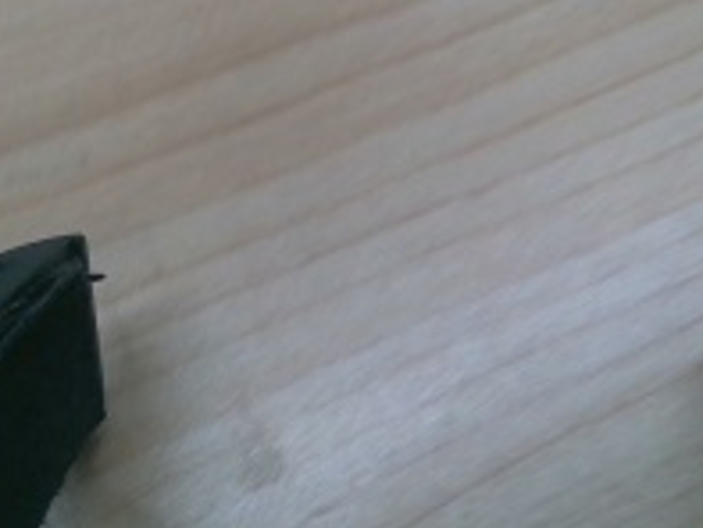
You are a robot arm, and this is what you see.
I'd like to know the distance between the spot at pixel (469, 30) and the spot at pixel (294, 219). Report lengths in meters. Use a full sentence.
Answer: Between the spot at pixel (469, 30) and the spot at pixel (294, 219), the distance is 0.048 m.
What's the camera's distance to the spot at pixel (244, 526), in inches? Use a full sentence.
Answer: The spot at pixel (244, 526) lies at roughly 4.0 in from the camera.
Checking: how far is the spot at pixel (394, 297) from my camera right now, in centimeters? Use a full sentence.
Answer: The camera sees the spot at pixel (394, 297) at a depth of 11.3 cm.
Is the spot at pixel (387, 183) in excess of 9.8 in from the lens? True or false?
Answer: false
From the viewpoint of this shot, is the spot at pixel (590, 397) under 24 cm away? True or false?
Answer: true
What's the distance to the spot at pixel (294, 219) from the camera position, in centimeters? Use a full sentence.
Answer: The camera sees the spot at pixel (294, 219) at a depth of 11.9 cm.
